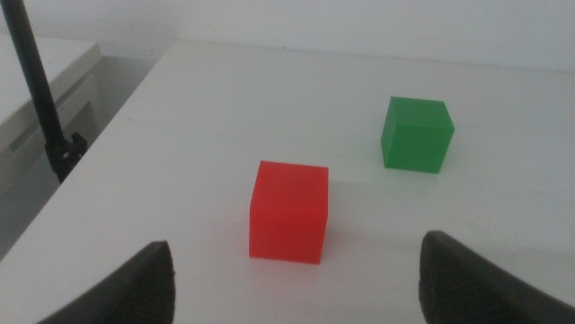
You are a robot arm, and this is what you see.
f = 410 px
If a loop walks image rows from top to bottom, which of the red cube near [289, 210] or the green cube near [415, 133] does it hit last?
the red cube

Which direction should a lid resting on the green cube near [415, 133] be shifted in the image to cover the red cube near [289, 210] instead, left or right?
left

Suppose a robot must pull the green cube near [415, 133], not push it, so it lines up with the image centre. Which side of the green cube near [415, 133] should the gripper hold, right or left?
left

